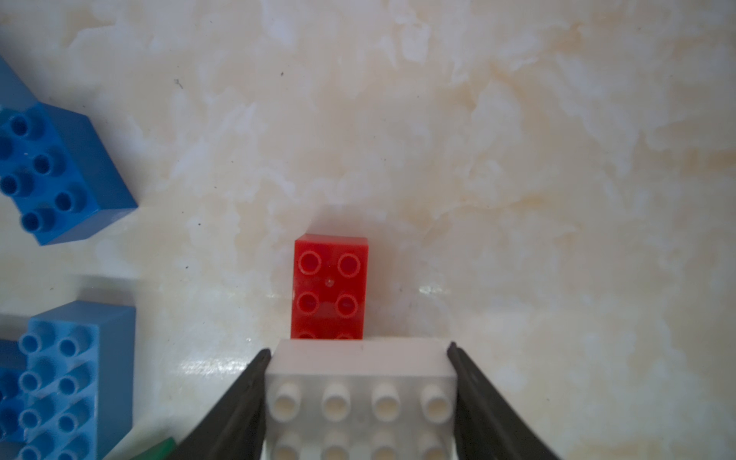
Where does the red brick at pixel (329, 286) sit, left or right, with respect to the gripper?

Easy: left.

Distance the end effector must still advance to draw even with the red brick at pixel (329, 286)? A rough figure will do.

Looks like 0.02 metres.

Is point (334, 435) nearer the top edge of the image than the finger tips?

No.

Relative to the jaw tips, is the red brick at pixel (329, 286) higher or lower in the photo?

In the photo, the red brick at pixel (329, 286) appears higher than the jaw tips.

